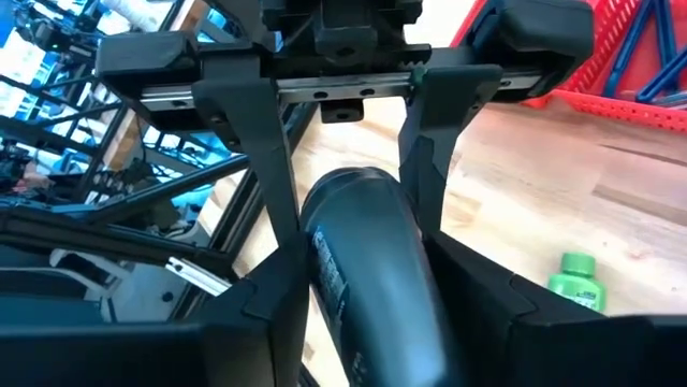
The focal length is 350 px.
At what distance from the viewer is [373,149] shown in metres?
0.468

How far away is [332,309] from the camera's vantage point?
81mm

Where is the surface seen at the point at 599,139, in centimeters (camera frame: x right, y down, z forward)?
(22.6, -4.6, 30.2)

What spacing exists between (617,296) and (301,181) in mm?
397

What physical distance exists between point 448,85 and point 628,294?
243 millimetres

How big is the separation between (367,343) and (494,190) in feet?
1.027

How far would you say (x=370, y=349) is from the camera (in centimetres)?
6.9

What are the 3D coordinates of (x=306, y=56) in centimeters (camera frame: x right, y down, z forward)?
(-1.3, -5.0, 13.0)

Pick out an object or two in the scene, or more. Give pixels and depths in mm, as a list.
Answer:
- tube [360, 258]: 79 mm

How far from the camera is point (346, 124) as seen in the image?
0.515m

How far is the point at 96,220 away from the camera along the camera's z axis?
1.439ft

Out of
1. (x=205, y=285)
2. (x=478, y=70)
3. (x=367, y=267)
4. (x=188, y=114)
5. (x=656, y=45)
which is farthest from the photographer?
(x=205, y=285)

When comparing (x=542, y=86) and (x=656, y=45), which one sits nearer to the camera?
(x=542, y=86)

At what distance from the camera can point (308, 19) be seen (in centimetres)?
11.9

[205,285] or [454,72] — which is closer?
[454,72]

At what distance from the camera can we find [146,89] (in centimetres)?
13.4

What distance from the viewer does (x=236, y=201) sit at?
1.886 feet

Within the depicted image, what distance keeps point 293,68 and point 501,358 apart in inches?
4.50
